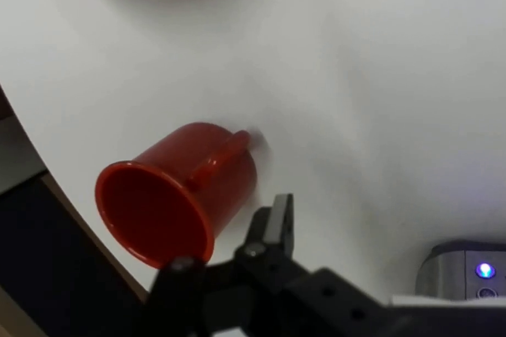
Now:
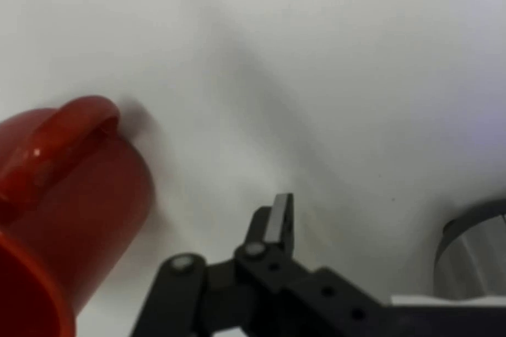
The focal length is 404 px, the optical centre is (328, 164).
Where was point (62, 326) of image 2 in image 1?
[205, 252]
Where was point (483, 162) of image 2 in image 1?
[462, 215]
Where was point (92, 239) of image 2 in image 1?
[225, 208]
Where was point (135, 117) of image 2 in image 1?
[256, 139]
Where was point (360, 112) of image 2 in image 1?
[391, 168]
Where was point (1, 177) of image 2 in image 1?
[195, 170]
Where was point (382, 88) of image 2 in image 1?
[407, 158]
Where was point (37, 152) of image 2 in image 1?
[214, 162]
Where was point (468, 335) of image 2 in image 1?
on the gripper
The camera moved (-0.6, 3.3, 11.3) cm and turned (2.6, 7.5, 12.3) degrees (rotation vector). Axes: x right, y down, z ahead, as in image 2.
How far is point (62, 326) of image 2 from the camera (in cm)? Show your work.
In image 1: (205, 252)
Lens distortion: small
Corrected for the turn = (205, 252) rotated by (-2.6, -7.5, -12.3) degrees = (168, 308)
Parallax in x = 168 − 62 = 106 px
Pixels from centre = 168 − 328 = -160 px
Depth = (focal length × move right − pixels from centre × move ahead) ÷ parallax = (404 × (-0.6) − (-160) × 11.3) ÷ 106 = (-242.4 − (-1808)) ÷ 106 = 1565.6 ÷ 106 = 14.8 cm
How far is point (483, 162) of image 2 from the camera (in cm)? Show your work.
In image 1: (462, 215)
Lens distortion: small
Corrected for the turn = (462, 215) rotated by (-2.6, -7.5, -12.3) degrees = (416, 208)
Parallax in x = 416 − 483 = -67 px
Pixels from centre = 416 − 328 = 88 px
Depth = (focal length × move right − pixels from centre × move ahead) ÷ parallax = (404 × (-0.6) − 88 × 11.3) ÷ (-67) = (-242.4 − 994.4) ÷ (-67) = -1236.8 ÷ (-67) = 18.5 cm
